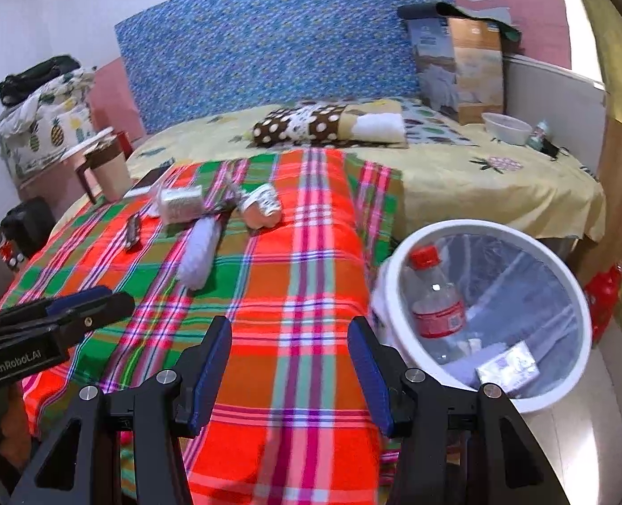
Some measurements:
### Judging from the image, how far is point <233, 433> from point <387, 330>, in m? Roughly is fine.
0.11 m

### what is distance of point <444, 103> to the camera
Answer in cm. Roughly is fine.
75 cm

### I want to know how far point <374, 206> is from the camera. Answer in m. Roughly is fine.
0.39 m

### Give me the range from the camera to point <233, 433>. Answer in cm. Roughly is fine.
11 cm

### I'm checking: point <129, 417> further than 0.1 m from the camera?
no

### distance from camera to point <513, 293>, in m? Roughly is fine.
0.23 m

